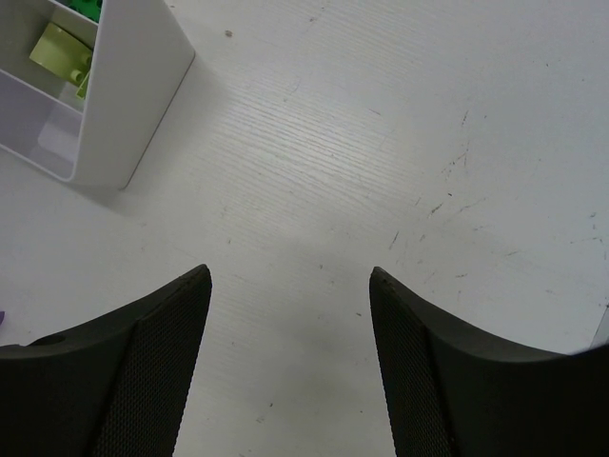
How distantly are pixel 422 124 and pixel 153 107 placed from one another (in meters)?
0.22

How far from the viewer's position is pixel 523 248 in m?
0.31

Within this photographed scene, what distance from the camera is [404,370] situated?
0.10m

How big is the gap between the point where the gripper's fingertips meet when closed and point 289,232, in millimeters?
172

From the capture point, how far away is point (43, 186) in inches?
12.90

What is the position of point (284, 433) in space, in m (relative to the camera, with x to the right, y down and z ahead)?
(-0.017, 0.173, 0.322)

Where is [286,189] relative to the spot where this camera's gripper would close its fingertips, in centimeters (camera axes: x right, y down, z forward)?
(-0.9, -5.5, 17.1)

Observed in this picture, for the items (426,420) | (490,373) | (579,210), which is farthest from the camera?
(579,210)

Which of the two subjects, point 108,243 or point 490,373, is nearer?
point 490,373

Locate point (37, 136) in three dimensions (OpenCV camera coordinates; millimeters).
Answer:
(-234, -85, 322)

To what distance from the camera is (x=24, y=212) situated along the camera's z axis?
328 millimetres

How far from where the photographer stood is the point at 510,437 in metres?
0.05

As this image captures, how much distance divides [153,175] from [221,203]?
2.54 inches

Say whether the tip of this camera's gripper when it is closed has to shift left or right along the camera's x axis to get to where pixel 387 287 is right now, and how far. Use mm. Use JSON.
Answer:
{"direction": "right", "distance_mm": 33}

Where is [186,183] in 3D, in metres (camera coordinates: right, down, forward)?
(-0.103, -0.044, 0.324)

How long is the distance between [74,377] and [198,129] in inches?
11.38

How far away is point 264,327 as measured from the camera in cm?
32.2

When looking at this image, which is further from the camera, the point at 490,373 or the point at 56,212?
the point at 56,212

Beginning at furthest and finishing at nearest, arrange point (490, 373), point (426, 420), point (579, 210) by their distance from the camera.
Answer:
point (579, 210)
point (426, 420)
point (490, 373)

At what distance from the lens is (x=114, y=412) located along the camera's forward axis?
0.252 feet

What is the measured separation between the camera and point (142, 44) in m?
0.25

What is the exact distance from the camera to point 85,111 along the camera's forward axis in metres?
0.23

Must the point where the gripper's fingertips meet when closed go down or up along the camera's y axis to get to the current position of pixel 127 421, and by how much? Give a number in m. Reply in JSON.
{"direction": "down", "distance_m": 0.025}

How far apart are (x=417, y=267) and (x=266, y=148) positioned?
164mm

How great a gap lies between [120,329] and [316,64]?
29.3 cm

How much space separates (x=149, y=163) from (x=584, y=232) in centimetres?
37.7
